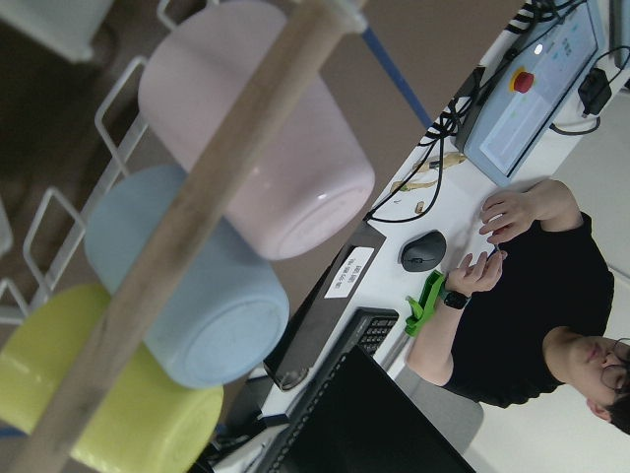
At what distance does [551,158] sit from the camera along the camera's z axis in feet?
3.26

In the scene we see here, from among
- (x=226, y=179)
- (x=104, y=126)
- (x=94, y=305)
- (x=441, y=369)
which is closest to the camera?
(x=226, y=179)

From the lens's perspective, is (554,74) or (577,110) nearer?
(554,74)

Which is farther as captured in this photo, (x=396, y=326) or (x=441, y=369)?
(x=441, y=369)

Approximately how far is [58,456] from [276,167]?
0.369ft

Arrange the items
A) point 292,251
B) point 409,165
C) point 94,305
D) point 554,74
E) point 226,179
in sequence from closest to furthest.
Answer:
point 226,179 < point 292,251 < point 94,305 < point 409,165 < point 554,74

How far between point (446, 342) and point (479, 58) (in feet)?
2.37

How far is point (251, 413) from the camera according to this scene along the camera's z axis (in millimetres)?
678

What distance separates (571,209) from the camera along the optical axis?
3.541 ft

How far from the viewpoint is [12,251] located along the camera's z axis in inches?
10.72

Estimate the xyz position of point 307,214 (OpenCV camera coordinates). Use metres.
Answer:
(-0.003, -0.008, 0.167)

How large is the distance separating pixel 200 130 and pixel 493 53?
59.6 centimetres

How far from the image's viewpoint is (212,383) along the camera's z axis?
0.20 metres

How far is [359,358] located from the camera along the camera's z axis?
0.56 metres

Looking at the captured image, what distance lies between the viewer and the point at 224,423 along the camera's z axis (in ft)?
2.13

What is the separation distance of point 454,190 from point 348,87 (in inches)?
19.01

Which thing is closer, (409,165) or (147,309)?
(147,309)

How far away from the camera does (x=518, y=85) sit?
653 millimetres

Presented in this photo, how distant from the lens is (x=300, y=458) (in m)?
0.60

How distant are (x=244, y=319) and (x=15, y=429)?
11.19 inches

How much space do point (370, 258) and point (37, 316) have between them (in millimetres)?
453

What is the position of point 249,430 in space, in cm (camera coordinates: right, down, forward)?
(-10.2, 29.8, 69.5)

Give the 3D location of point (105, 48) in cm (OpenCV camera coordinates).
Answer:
(-11.3, -10.0, 24.4)
